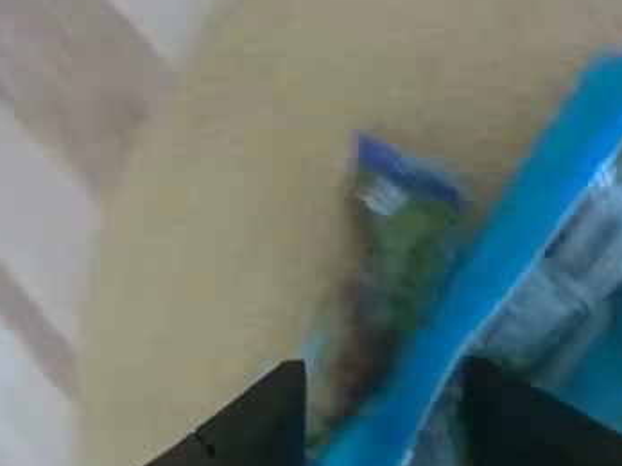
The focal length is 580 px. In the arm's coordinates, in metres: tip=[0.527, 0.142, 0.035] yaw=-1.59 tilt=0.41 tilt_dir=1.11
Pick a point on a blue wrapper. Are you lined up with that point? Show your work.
Blue wrapper: pixel (547, 298)
Going straight down, the gripper lands at: (391, 379)
Offset right in the image ~ 0.027 m
Offset up in the image ~ 0.018 m
Image right, in the arm's axes = (cos(yaw), sin(yaw)) = (cos(-1.59), sin(-1.59)) = (-0.019, -1.000)
Image up, in the arm's axes = (-sin(yaw), cos(yaw)) = (1.000, -0.019)
Move = offset right * image right + offset up * image up = 0.027 * (-0.019, -1.000) + 0.018 * (1.000, -0.019) = (0.017, -0.027) m
Target = tip + move = (0.527, 0.142) + (0.017, -0.027) = (0.544, 0.115) m
Distance to move = sqrt(0.017**2 + (-0.027)**2) = 0.032 m
Lined up (within 0.02 m)? 0.032 >= 0.02, so no
